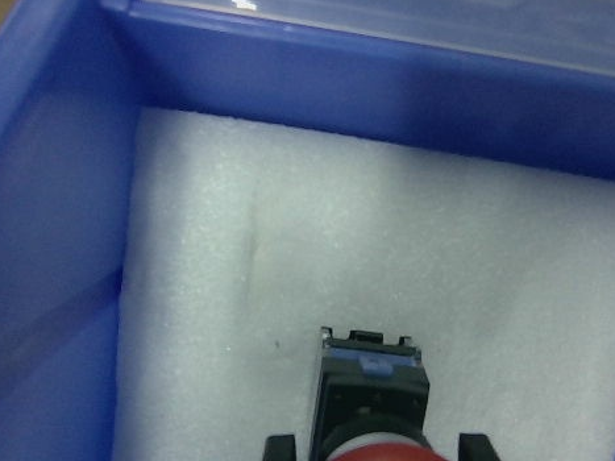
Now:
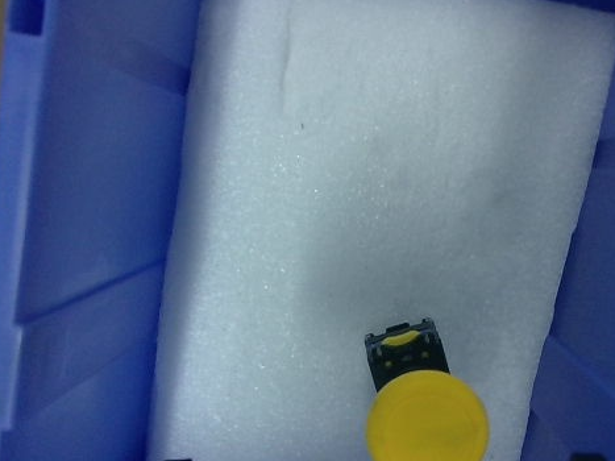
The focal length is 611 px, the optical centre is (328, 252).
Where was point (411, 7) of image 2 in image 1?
[415, 188]
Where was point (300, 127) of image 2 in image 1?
[274, 342]
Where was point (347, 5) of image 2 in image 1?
[331, 188]
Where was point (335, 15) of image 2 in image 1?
[315, 200]
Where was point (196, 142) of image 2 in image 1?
[136, 367]
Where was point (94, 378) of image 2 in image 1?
out of view
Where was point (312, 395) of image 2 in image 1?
out of view
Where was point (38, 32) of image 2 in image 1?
out of view
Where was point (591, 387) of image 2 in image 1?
out of view
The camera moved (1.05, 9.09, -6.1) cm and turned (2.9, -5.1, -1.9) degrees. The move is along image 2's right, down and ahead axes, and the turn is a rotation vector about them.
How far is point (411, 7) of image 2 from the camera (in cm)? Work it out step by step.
Same point in image 1: (415, 188)
Lens distortion: small
With the camera's turn undone = (415, 188) rotated by (-2.9, 5.1, 1.9) degrees = (472, 222)
Parallax in y = 222 - 7 = 215 px
Pixels from centre = 222 - 252 = -30 px
Depth = (focal length · move down - pixels from centre · move ahead) / parallax = (611 · 9.09 - (-30) · (-6.1)) / 215 = (5553.99 - 183) / 215 = 5370.99 / 215 = 25.0 cm
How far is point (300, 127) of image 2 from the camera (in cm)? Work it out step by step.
Same point in image 1: (274, 342)
Lens distortion: small
With the camera's turn undone = (274, 342) rotated by (-2.9, 5.1, 1.9) degrees = (325, 372)
Parallax in y = 372 - 127 = 245 px
Pixels from centre = 372 - 252 = 120 px
Depth = (focal length · move down - pixels from centre · move ahead) / parallax = (611 · 9.09 - 120 · (-6.1)) / 245 = (5553.99 - (-732)) / 245 = 6285.99 / 245 = 25.7 cm
